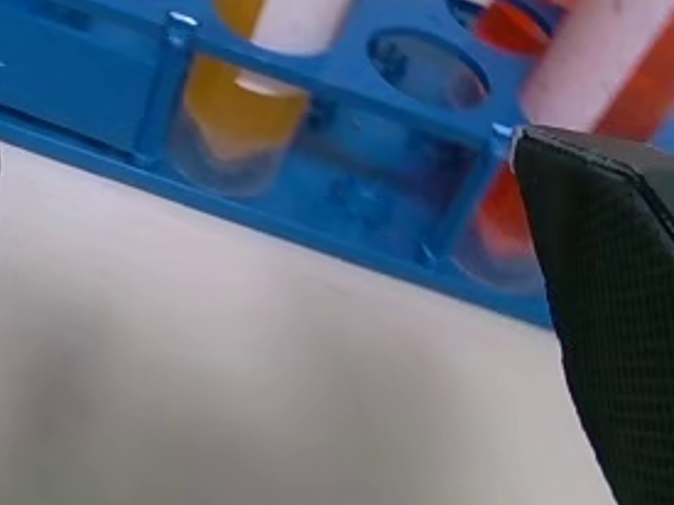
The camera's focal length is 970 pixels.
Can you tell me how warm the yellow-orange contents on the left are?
I can't tell their temperature from a photo.
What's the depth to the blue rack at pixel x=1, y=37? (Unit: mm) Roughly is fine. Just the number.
192
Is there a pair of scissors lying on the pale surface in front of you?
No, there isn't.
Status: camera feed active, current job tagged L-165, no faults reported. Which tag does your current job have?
My current job is tagged L-165.
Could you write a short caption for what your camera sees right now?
Tubes with colorful contents stand in a blue rack on a pale surface, with a dark gripper finger at the right.
